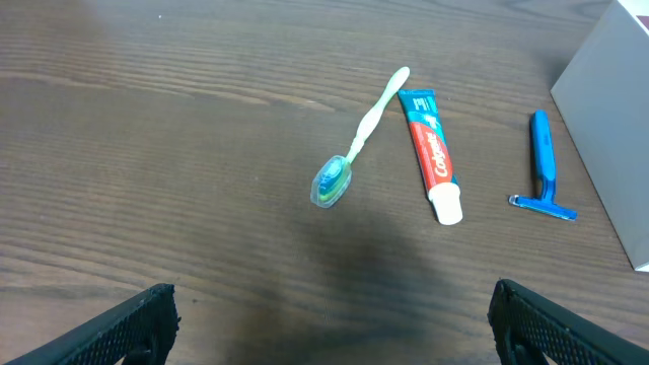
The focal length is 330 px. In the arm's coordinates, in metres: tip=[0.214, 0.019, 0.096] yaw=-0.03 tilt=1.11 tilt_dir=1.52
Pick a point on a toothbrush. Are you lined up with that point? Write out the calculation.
Toothbrush: pixel (332, 180)
Where the gripper would land if lowered vertically: (316, 363)
Offset right in the image ≈ 0.008 m
Offset up in the image ≈ 0.112 m
Image right, in the arm's axes = (cos(yaw), sin(yaw)) = (cos(-0.03), sin(-0.03)) = (1.000, -0.030)
Image up, in the arm's axes = (-sin(yaw), cos(yaw)) = (0.030, 1.000)
Move = offset right × image right + offset up × image up = 0.008 × (1.000, -0.030) + 0.112 × (0.030, 1.000) = (0.011, 0.112) m
Goal = tip + move = (0.214, 0.019) + (0.011, 0.112) = (0.225, 0.131) m
Length of the move = √(0.011² + 0.112²) = 0.113 m
Lined up (within 0.02 m)? 0.113 ≥ 0.02, so no
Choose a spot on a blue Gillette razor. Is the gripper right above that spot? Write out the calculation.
Blue Gillette razor: pixel (542, 204)
Where the gripper would land if lowered vertically: (316, 363)
Offset right in the image ≈ 0.159 m
Offset up in the image ≈ 0.101 m
Image right, in the arm's axes = (cos(yaw), sin(yaw)) = (cos(-0.03), sin(-0.03)) = (1.000, -0.030)
Image up, in the arm's axes = (-sin(yaw), cos(yaw)) = (0.030, 1.000)
Move = offset right × image right + offset up × image up = 0.159 × (1.000, -0.030) + 0.101 × (0.030, 1.000) = (0.162, 0.096) m
Goal = tip + move = (0.214, 0.019) + (0.162, 0.096) = (0.376, 0.115) m
Length of the move = √(0.162² + 0.096²) = 0.188 m
Lined up (within 0.02 m)? 0.188 ≥ 0.02, so no
